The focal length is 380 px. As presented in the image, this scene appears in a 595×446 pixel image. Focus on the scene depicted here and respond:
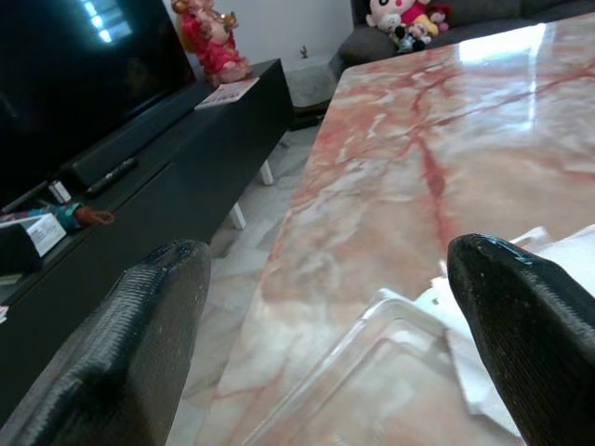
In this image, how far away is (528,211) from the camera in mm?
295

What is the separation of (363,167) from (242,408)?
28.5cm

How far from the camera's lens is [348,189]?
0.398 m

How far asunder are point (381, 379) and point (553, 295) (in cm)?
16.7

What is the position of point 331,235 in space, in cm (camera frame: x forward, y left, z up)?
(34.0, -2.7, -1.4)

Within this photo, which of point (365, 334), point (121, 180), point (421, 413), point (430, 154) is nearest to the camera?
point (421, 413)

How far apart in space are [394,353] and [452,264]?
0.142 meters

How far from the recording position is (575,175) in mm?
316

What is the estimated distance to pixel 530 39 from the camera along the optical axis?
63.8 centimetres

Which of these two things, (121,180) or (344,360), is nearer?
(344,360)

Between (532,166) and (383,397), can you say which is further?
(532,166)

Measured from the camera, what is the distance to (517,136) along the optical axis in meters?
0.391

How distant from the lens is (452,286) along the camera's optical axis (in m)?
0.102

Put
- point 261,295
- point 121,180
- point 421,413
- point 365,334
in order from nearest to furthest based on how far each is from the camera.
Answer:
point 421,413, point 365,334, point 261,295, point 121,180

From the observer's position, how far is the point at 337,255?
315mm

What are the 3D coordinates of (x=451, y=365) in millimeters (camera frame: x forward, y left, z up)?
(208, -83, -81)

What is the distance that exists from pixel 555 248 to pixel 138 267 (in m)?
0.238

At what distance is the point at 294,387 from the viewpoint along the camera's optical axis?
8.84 inches

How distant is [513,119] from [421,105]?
0.132m

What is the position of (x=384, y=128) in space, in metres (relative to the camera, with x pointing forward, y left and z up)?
(0.497, -0.109, 0.119)

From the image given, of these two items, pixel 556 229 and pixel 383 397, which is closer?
pixel 383 397

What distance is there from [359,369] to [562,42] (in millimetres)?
631

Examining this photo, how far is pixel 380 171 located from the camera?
16.08 inches
